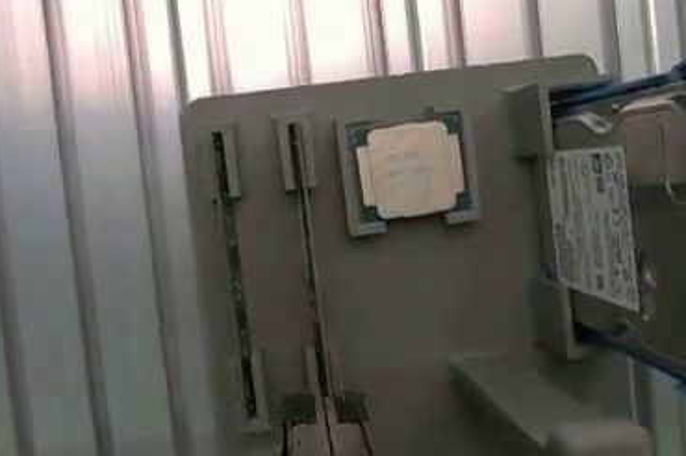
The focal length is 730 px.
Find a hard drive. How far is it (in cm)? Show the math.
Location: (670, 221)
Endpoints: (668, 77), (678, 377)
Span in the image = sqrt((678 - 668)^2 + (377 - 77)^2) = 300 px
True span: about 10.3 cm
Distance = focal length * true span / span in the image = 730 * 10.3 / 300 = 25.1 cm
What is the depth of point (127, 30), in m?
0.371
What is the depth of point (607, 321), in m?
0.295
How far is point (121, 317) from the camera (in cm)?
36.7
